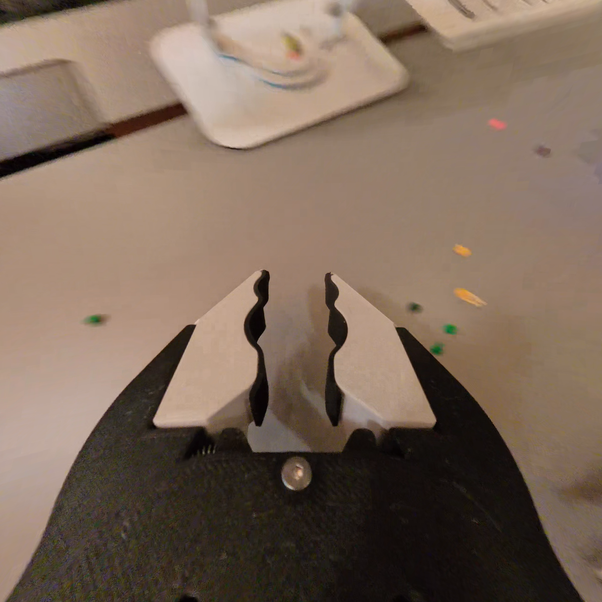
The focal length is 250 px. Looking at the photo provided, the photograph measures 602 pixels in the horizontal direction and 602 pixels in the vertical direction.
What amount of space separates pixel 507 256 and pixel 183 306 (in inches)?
10.73

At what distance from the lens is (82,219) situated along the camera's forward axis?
0.199 metres

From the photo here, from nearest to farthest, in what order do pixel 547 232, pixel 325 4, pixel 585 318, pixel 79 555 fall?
1. pixel 79 555
2. pixel 585 318
3. pixel 547 232
4. pixel 325 4

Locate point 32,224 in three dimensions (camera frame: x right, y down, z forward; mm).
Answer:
(-206, -59, 194)

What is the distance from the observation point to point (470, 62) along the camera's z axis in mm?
294

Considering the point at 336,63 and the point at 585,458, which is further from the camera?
the point at 336,63

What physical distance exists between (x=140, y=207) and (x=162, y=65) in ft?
0.527

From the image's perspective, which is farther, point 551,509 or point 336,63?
point 336,63

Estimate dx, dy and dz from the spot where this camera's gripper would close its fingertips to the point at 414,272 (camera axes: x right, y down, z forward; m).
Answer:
(0.094, -0.009, 0.057)

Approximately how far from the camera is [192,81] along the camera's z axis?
24.4 cm

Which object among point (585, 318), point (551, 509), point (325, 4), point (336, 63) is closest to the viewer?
point (551, 509)

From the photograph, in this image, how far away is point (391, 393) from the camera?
7.1 cm

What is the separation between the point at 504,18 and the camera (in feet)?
1.057

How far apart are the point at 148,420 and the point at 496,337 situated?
9.26 inches

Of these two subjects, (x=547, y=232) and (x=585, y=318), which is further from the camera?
(x=547, y=232)

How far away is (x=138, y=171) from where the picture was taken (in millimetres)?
215

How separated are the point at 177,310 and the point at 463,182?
28.0 centimetres

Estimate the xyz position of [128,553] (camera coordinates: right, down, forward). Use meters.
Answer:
(-0.027, 0.040, 0.040)

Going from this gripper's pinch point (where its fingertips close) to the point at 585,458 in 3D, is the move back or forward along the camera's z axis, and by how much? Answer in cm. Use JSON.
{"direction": "forward", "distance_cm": 2.4}

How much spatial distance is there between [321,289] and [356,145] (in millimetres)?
154

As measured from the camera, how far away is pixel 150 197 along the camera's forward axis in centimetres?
20.9

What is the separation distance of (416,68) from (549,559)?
0.397 metres

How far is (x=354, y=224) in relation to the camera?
0.718 ft

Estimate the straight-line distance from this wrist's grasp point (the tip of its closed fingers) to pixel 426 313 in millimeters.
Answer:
113

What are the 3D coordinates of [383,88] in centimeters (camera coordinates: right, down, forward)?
(8.6, -22.2, 26.4)

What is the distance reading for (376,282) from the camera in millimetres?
204

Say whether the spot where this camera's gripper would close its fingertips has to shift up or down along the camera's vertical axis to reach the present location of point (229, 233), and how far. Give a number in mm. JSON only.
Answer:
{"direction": "up", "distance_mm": 40}
